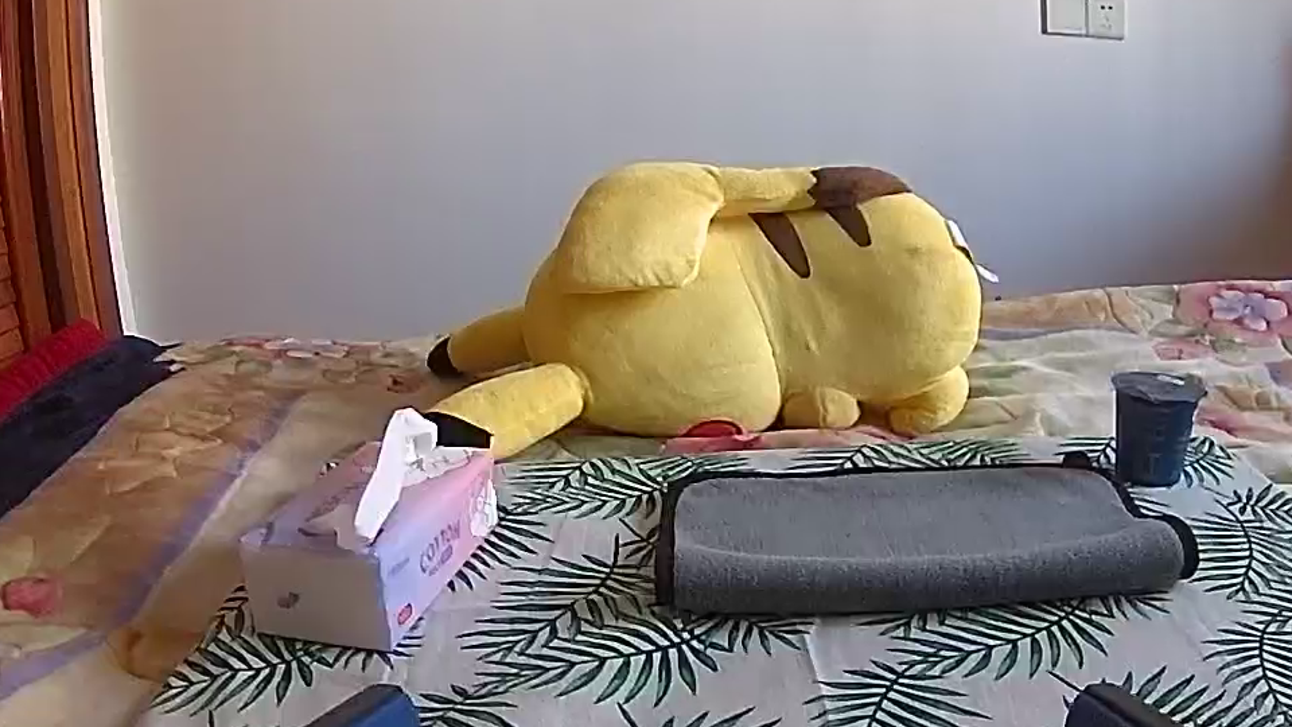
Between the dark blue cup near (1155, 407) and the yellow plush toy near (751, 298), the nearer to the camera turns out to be the dark blue cup.
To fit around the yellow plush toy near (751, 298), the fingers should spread 8 in.
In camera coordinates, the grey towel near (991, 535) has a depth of 22 in.
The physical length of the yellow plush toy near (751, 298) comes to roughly 17 in.
